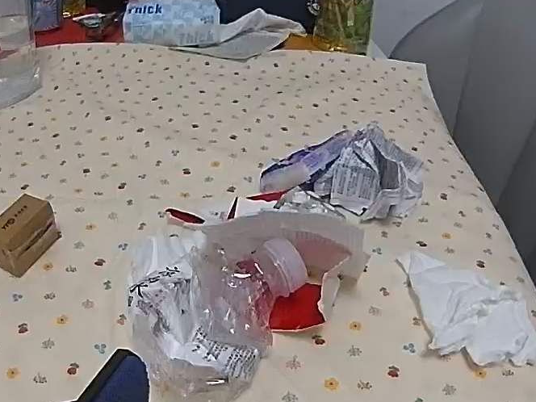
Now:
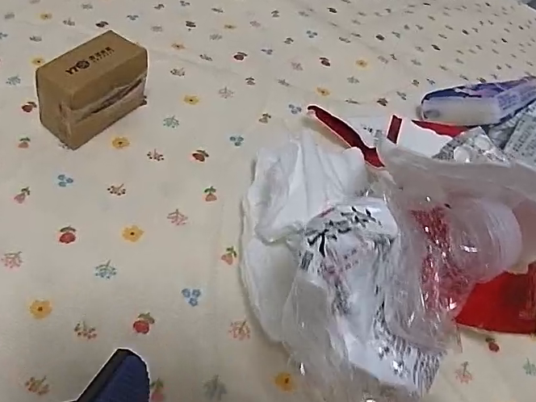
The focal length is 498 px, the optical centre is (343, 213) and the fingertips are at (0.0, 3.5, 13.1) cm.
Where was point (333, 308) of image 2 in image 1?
[158, 328]
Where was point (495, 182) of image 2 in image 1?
[269, 226]
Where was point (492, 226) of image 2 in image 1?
[274, 257]
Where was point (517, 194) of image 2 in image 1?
[289, 230]
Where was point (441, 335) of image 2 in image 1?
[252, 336]
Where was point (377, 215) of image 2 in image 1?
[181, 268]
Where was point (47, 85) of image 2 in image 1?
out of view
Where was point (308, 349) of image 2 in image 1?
[155, 357]
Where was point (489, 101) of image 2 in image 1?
[299, 164]
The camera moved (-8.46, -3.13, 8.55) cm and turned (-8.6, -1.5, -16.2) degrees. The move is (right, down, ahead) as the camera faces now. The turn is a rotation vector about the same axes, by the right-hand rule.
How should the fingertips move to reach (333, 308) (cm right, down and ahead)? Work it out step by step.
Same point in image 1: (158, 328)
Lens distortion: too large to triangulate
Estimated depth ≈ 13.6 cm
Right of the camera = (x - centre x) · depth / focal length = (333 - 343) · 13.6 / 498 = -0.3 cm
Down from the camera = (y - centre y) · depth / focal length = (308 - 213) · 13.6 / 498 = 2.6 cm
From the fingertips = (right, down, depth) - fingertips = (-0.3, 2.6, 13.6) - (0.0, 3.5, 13.1) = (-0.3, -0.9, 0.5) cm
Between the fingers? maybe
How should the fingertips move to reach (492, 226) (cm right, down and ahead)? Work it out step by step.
Same point in image 1: (274, 257)
Lens distortion: small
Corrected for the turn = (274, 257) rotated by (8.6, 1.5, 16.2) degrees = (288, 164)
Disparity in x = 288 - 492 = -204 px
Pixels from centre = 288 - 343 = -55 px
Depth = (focal length · move right - pixels from centre · move ahead) / disparity = (498 · (-8.46) - (-55) · 8.55) / (-204) = (-4213.08 - (-470.25)) / (-204) = -3742.83 / (-204) = 18.3 cm
Right of the camera = (x - centre x) · depth / focal length = (492 - 343) · 18.3 / 498 = 5.5 cm
Down from the camera = (y - centre y) · depth / focal length = (226 - 213) · 18.3 / 498 = 0.5 cm
From the fingertips = (right, down, depth) - fingertips = (5.5, 0.5, 18.3) - (0.0, 3.5, 13.1) = (5.5, -3.0, 5.2) cm
Between the fingers? no
